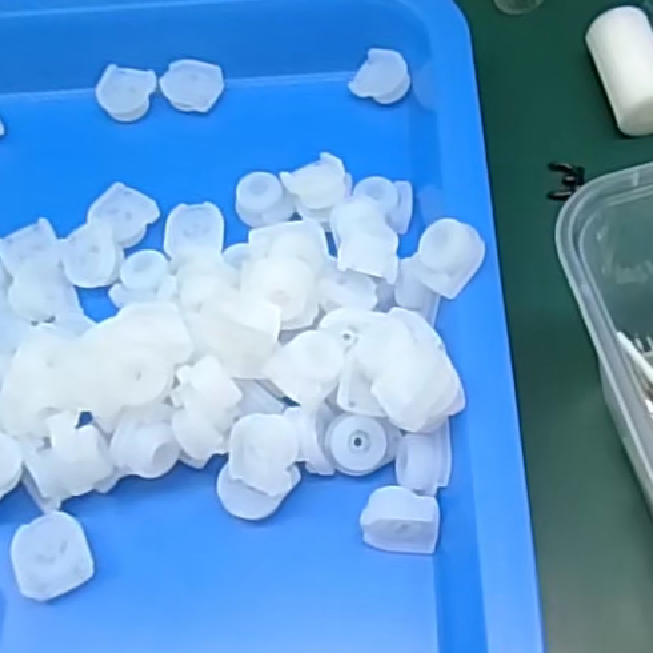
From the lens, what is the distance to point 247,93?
12.01 inches

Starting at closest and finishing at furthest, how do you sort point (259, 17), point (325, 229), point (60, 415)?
point (60, 415)
point (325, 229)
point (259, 17)

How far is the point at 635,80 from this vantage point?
0.889ft

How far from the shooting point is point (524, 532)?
191 millimetres

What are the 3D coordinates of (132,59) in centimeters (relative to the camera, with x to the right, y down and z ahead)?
(-6.4, -9.0, 30.8)

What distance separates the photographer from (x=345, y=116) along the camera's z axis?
0.299 meters

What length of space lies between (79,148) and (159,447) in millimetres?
129

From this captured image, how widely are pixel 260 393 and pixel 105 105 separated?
130 mm

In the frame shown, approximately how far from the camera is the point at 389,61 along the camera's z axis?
294 mm

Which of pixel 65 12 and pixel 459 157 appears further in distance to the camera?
pixel 65 12

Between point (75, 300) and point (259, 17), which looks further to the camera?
point (259, 17)

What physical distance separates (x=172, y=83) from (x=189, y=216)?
6.1cm

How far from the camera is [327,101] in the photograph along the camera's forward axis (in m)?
0.300

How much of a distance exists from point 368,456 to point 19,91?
0.593 ft

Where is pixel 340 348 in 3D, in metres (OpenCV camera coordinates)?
(0.004, 0.005, 0.223)

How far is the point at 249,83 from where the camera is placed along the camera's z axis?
30.6 cm

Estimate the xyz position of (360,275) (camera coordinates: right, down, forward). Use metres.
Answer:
(0.010, -0.014, 0.244)

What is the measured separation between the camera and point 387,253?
24.5 centimetres

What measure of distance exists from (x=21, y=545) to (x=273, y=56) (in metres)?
0.173

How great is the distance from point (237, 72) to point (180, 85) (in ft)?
0.064

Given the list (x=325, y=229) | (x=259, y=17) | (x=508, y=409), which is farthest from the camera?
(x=259, y=17)

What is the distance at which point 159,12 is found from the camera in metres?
0.306

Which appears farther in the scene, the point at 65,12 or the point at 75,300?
the point at 65,12
